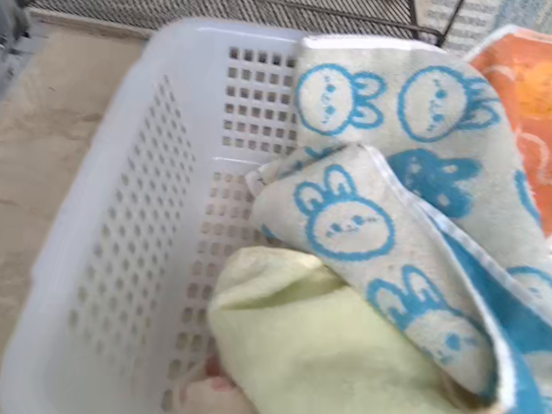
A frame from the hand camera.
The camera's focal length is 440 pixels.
(1) How far is point x=406, y=332 from me, looking through this camera? [mm] Just the number.
Solution: 221
(2) How far is point x=455, y=94 from me, looking through this camera? [mm] Just the number.
Solution: 288
(3) How far is point x=204, y=93 from me, looking through this camera? [mm] Just the number.
Solution: 327
(4) How far is point x=188, y=72 from me, looking through this camera? [mm] Just the number.
Solution: 310
(5) How far is point x=329, y=71 from me, looking through this camera? [mm] Just the number.
Solution: 307
(6) How far is point x=9, y=122 from me, looking through this camera? [mm] Just the number.
Solution: 366
(7) From the camera, how far is point x=63, y=131? [mm] Just the number.
Solution: 369
